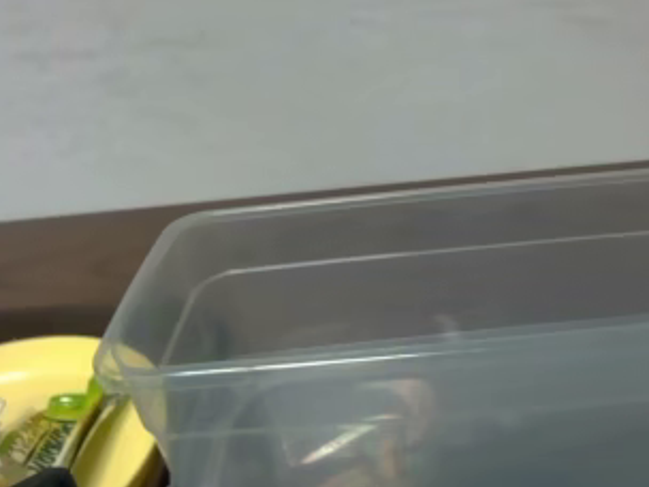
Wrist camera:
<question>What's the camera depth reading for the spot at pixel (620, 295)? Round it.</question>
<answer>36 centimetres</answer>
<question>Find the difference in distance from the camera, the spot at pixel (639, 334) versus the spot at pixel (43, 483). Round it.</question>
<answer>13 centimetres</answer>
<question>please estimate depth for the spot at pixel (37, 169)
Round it.</question>
<answer>65 centimetres</answer>
<question>What's nearer the camera in this picture, the spot at pixel (75, 73) or the spot at pixel (586, 430)?</question>
<answer>the spot at pixel (586, 430)</answer>
